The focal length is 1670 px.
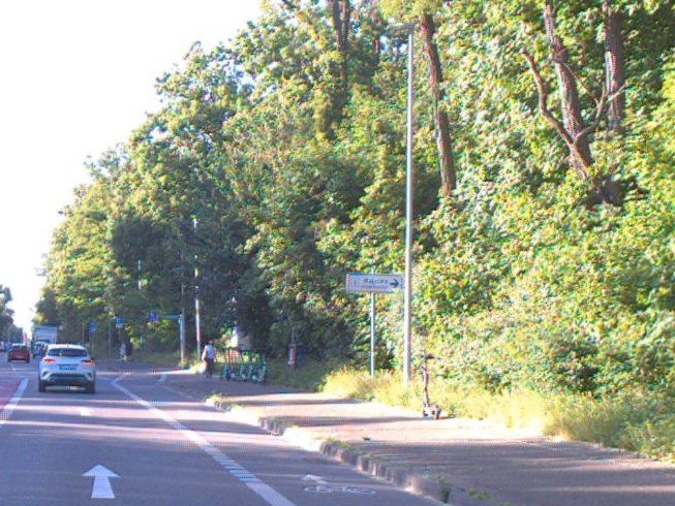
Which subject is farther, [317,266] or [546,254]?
[317,266]

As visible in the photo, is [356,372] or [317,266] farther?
[317,266]

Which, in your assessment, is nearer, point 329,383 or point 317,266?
point 329,383

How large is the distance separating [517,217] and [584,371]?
6.42 m

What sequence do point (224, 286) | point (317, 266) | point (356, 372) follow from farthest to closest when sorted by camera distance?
point (224, 286)
point (317, 266)
point (356, 372)

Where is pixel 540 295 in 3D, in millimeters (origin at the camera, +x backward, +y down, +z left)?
(-31399, 757, -3662)

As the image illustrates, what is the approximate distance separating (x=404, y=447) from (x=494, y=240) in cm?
1242

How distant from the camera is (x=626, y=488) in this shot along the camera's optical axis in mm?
17685

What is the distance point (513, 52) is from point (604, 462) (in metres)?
19.9

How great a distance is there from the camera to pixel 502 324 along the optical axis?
3419 cm

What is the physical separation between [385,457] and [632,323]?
315 inches

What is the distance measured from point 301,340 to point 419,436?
106 feet

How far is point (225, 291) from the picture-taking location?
67.7m

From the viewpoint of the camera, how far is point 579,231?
3235cm

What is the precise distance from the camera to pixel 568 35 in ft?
107

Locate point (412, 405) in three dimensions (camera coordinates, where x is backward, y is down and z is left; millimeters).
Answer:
(-36249, 3114, -1589)

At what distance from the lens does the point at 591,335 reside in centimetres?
3130

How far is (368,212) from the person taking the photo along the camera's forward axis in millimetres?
55486

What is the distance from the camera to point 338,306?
5096 cm

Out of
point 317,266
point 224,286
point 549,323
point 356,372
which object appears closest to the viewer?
point 549,323

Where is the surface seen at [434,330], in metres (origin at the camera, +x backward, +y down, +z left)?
(-37.11, 1.64, -2.10)

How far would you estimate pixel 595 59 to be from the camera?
3530 centimetres

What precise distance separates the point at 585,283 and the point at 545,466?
9767 millimetres
